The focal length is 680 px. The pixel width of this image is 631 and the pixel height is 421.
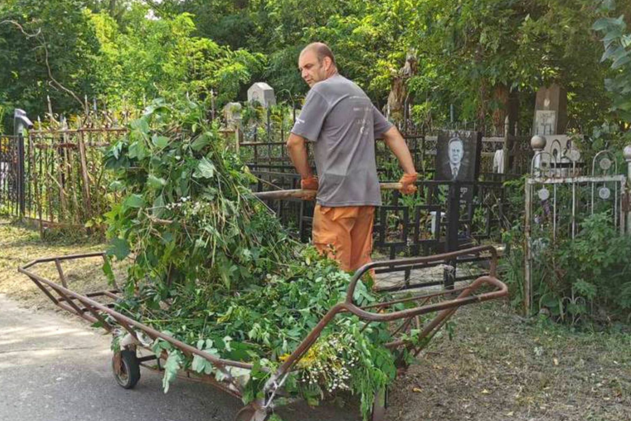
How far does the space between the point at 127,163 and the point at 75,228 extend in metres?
5.46

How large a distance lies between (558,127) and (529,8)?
2610 millimetres

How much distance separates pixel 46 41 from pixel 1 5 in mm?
2248

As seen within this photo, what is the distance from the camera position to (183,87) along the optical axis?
15.5 meters

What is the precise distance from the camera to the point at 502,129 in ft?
31.5

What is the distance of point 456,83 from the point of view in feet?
28.0

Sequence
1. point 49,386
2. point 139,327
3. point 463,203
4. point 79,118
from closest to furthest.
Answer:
point 139,327 < point 49,386 < point 463,203 < point 79,118

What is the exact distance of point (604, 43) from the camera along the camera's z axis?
4573mm

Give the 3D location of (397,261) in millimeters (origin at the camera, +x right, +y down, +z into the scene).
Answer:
(368, 230, 3081)

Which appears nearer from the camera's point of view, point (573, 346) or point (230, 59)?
point (573, 346)

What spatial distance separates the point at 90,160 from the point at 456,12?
16.0 feet

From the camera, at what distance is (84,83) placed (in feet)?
62.2

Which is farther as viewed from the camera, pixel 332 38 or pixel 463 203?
pixel 332 38

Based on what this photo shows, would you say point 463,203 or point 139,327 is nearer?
point 139,327

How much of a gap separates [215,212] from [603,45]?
4046 mm

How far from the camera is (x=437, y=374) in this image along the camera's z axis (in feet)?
13.9

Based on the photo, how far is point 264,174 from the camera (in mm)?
7838

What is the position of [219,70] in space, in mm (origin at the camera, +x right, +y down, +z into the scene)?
(-2835, -4120, 20148)

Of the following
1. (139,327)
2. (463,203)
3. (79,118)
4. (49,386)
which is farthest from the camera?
(79,118)

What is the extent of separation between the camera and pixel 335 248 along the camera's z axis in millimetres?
4566

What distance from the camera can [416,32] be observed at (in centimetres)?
877

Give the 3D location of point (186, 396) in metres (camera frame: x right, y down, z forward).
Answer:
(-0.77, 1.11, 4.09)

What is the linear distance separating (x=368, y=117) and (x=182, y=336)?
1979mm
